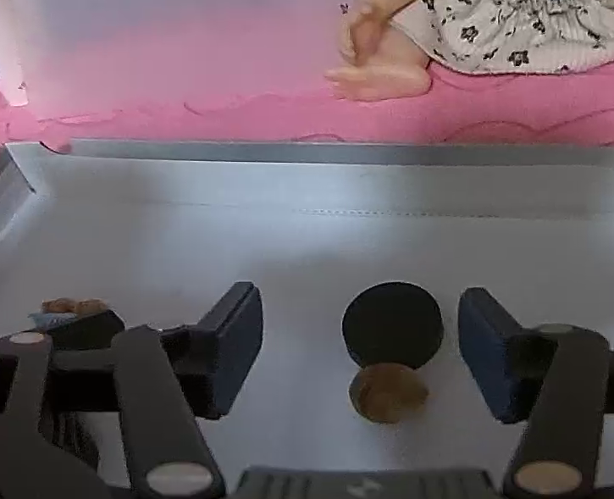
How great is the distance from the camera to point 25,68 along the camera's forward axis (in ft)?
1.171

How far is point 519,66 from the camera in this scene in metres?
0.280

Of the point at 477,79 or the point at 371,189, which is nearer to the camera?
the point at 371,189

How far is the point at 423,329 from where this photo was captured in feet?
0.667

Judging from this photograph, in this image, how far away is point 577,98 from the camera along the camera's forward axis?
270mm

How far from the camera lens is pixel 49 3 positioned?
0.341 metres

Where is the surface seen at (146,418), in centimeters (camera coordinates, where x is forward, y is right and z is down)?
(7.3, -1.9, 2.1)

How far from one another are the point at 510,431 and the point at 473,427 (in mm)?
11

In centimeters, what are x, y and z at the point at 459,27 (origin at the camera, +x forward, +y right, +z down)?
(31.2, 8.0, -11.6)

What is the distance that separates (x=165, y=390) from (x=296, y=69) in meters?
0.271

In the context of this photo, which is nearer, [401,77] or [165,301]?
[165,301]

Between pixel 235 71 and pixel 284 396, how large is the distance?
0.199m

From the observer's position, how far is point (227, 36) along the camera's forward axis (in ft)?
1.091

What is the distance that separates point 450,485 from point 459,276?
16.3 cm

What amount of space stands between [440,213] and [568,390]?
16.4 cm

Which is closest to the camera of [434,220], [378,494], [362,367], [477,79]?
[378,494]

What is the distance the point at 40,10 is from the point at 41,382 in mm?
334

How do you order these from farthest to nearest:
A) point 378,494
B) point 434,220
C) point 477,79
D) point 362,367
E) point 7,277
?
point 477,79 → point 7,277 → point 434,220 → point 362,367 → point 378,494

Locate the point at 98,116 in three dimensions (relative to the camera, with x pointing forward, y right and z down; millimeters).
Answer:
(361, -127, -76)

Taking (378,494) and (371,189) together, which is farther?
(371,189)

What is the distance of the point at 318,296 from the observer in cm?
22.7

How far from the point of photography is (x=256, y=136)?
312 mm

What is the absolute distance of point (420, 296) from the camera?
0.692ft
